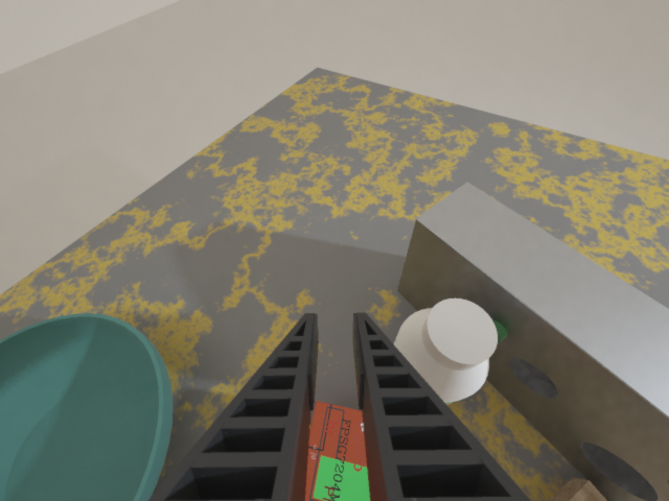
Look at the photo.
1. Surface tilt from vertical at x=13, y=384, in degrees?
~43 deg
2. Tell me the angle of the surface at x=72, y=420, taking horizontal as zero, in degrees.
~0 deg
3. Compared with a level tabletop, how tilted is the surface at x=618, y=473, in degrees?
~30 deg
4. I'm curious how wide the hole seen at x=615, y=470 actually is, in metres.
~0.032 metres
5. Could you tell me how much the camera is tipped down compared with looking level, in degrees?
~56 deg
